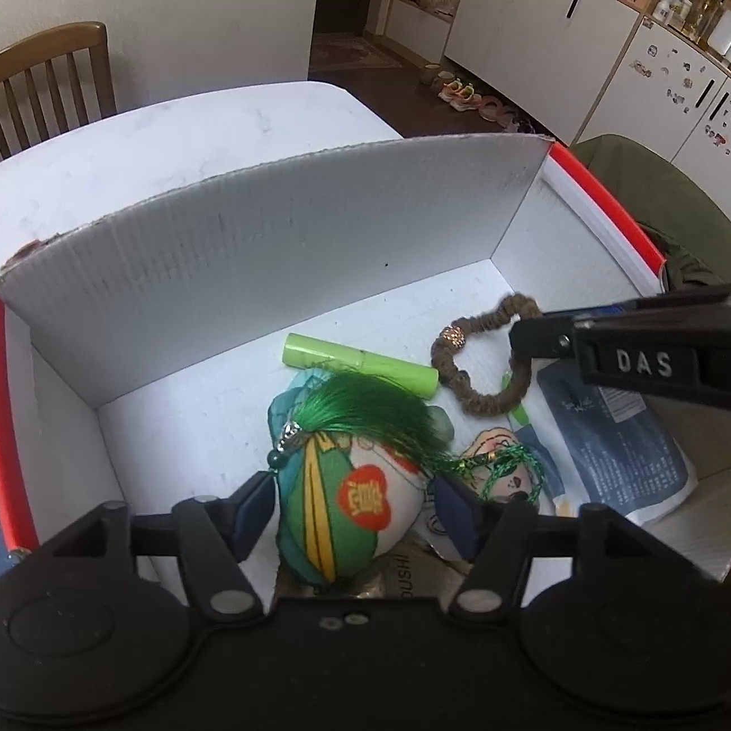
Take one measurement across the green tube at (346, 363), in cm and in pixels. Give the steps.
Real size ≈ 7.9 cm
Edge pixels: (284, 348), (437, 385)
Size in pixels = √((437 − 284)² + (385 − 348)²) = 157 px
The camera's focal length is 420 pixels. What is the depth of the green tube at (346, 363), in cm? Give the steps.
Distance = focal length × real size / size in pixels = 420 × 7.9 / 157 = 21.1 cm
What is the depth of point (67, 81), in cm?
56.2
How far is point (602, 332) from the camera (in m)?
0.107
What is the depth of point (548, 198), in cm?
21.0
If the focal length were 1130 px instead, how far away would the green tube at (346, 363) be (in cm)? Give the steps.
Distance = focal length × real size / size in pixels = 1130 × 7.9 / 157 = 56.9 cm
